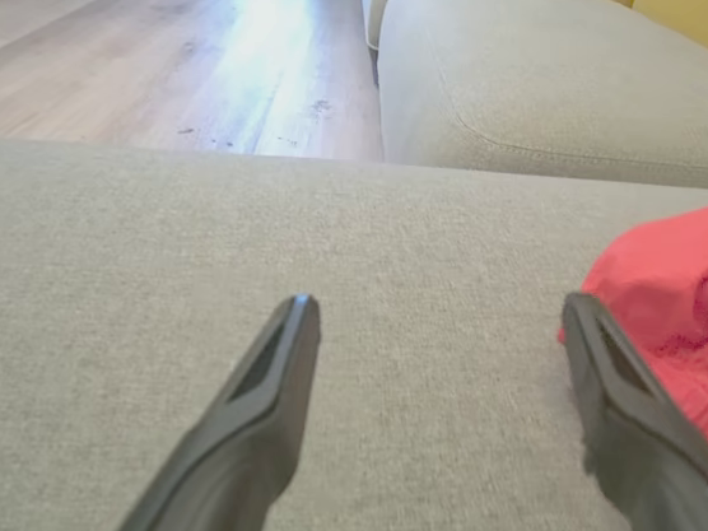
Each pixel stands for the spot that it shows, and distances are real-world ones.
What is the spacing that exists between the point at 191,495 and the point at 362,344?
0.165m

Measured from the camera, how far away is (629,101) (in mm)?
635

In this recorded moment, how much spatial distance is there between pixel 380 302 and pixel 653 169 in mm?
438

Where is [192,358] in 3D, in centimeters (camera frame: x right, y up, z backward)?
(-5.5, -3.2, -22.5)

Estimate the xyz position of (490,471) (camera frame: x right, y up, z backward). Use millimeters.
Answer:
(42, -64, -188)

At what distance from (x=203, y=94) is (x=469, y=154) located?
1145mm

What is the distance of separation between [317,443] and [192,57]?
1821 mm

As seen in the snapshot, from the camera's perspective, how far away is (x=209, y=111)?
150.6 centimetres

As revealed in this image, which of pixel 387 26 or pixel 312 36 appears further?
pixel 312 36

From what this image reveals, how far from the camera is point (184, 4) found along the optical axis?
2406 millimetres

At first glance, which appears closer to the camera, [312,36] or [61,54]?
[61,54]

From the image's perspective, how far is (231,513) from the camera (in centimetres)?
7.3

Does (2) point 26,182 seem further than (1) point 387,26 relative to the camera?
No

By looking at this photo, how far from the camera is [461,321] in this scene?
24.9 centimetres

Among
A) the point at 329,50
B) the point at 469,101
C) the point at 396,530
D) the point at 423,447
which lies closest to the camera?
the point at 396,530

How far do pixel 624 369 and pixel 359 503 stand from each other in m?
0.113

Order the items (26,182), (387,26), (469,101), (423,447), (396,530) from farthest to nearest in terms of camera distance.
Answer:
(387,26) → (469,101) → (26,182) → (423,447) → (396,530)

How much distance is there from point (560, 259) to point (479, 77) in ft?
1.508

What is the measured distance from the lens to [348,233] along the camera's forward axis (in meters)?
0.306

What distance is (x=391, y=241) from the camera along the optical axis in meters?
0.301

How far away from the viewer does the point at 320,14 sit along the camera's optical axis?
2.491 m

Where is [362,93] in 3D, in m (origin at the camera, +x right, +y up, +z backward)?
(0.026, 0.475, -1.722)

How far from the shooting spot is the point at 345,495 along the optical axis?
180 mm
